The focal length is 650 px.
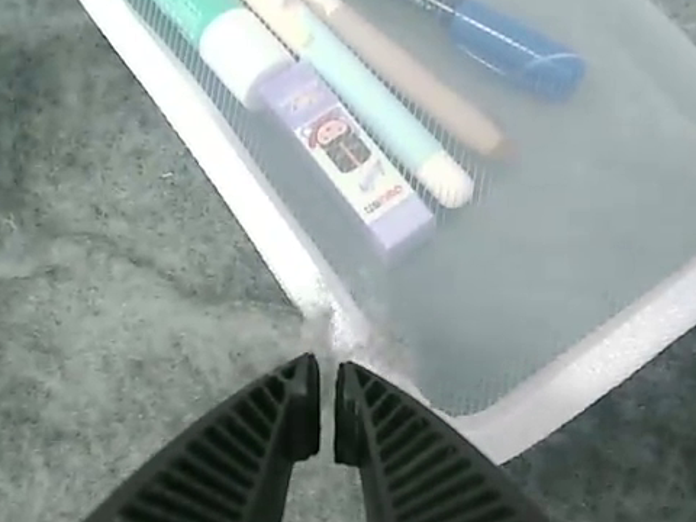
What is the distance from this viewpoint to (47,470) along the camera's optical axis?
0.568ft

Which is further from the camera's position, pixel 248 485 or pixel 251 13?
pixel 251 13

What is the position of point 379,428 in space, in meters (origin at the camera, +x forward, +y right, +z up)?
(0.112, 0.005, -0.029)

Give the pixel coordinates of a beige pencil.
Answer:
[379,47]

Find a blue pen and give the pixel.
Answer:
(511, 47)

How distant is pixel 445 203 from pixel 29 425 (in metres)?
0.127

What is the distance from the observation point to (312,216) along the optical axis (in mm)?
187

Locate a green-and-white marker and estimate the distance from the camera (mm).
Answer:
(213, 16), 193 mm

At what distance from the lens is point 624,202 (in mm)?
184

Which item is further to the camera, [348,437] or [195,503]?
[348,437]

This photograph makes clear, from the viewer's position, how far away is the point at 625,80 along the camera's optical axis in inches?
7.80

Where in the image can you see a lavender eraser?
[342, 154]

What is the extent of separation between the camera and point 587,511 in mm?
158

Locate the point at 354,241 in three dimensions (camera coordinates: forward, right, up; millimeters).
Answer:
(185, 2, 6)

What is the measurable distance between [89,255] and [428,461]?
0.427 feet

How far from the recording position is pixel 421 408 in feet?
0.382

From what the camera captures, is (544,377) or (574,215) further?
(574,215)

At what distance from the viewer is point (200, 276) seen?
0.187 meters

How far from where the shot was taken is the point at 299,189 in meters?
0.189

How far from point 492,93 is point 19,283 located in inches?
5.87

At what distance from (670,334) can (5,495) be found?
171 millimetres
